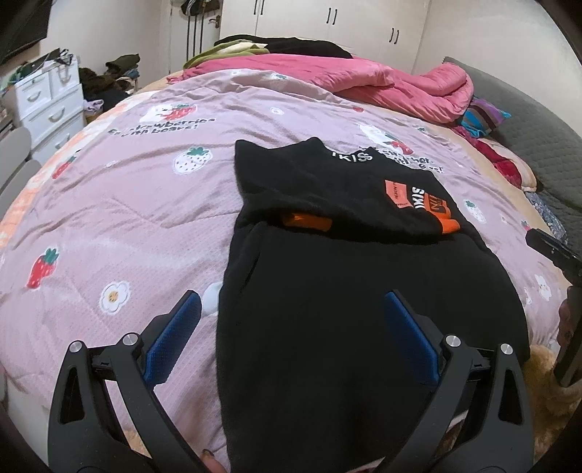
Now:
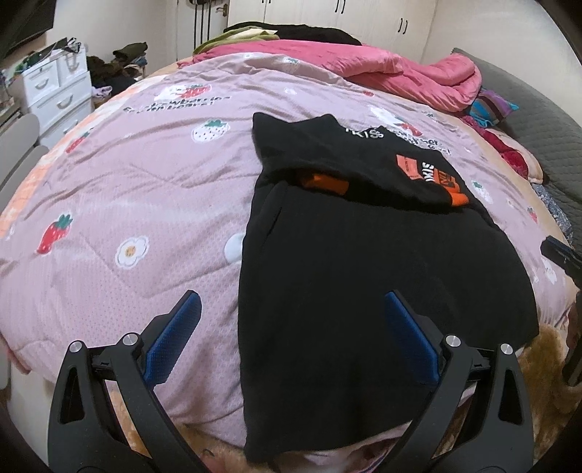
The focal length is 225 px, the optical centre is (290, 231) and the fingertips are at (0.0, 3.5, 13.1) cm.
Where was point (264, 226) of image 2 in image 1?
[241, 275]
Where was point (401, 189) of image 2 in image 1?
[388, 223]
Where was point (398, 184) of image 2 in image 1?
[385, 216]
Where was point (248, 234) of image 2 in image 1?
[225, 283]
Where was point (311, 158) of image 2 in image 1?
[293, 195]
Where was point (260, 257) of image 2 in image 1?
[237, 308]
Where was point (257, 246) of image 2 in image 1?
[234, 297]
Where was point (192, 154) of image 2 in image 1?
[173, 188]
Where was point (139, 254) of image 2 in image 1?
[121, 300]
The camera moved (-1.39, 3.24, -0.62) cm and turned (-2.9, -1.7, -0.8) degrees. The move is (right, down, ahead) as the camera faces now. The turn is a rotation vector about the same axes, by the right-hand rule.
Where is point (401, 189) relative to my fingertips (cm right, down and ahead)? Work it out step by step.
Same point in image 1: (388, 223)
Lens distortion: too large to triangulate
Depth: about 26.5 cm
Right of the camera: about 14.5 cm
Down from the camera: about -5.5 cm
From the fingertips = (right, down, depth) - fingertips = (14.5, -5.5, 26.5) - (0.0, 3.5, 13.1) = (14.5, -9.0, 13.4) cm
If I closed now, would that point be between the fingertips? no
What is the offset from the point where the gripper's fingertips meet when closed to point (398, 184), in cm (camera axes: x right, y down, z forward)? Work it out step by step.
Same point in image 1: (385, 216)
Lens distortion: too large to triangulate
Depth: about 27.3 cm
Right of the camera: about 14.5 cm
Down from the camera: about -6.3 cm
From the fingertips = (right, down, depth) - fingertips = (14.5, -6.3, 27.3) - (0.0, 3.5, 13.1) = (14.5, -9.8, 14.2) cm
If I closed now, would that point be between the fingertips? no
